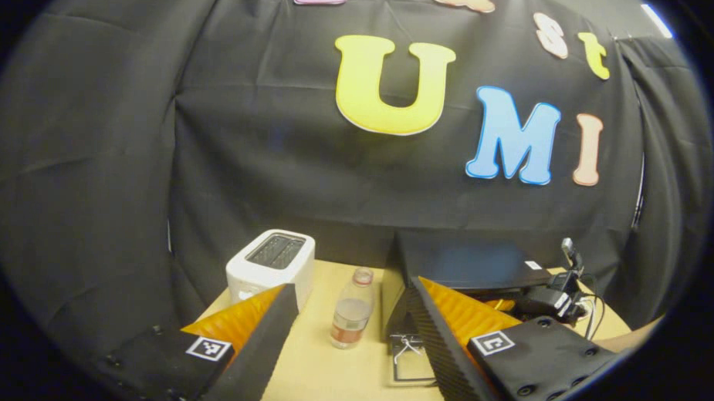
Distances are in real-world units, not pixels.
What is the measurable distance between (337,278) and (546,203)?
0.766 meters

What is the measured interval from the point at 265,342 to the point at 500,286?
42.9 centimetres

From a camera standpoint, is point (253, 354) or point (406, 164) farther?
point (406, 164)

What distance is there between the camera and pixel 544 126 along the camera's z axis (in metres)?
0.627

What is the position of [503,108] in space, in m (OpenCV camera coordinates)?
(0.461, -0.310, 0.619)

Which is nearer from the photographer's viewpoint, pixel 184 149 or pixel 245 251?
pixel 245 251

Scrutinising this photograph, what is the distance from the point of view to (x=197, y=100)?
23.06 inches

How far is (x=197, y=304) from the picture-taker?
848mm

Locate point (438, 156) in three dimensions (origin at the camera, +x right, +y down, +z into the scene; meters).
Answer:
(0.231, -0.136, 0.663)

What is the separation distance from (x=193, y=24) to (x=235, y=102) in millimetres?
378

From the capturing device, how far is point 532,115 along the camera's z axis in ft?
2.028

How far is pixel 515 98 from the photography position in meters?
0.609

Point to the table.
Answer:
(329,394)

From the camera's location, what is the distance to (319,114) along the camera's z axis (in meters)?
0.629

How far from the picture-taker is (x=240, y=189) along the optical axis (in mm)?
692

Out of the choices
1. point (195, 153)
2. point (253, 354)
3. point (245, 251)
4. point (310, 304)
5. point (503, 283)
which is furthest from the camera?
point (195, 153)

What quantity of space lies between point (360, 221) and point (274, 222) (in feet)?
0.860

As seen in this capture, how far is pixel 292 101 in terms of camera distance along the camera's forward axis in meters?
0.616
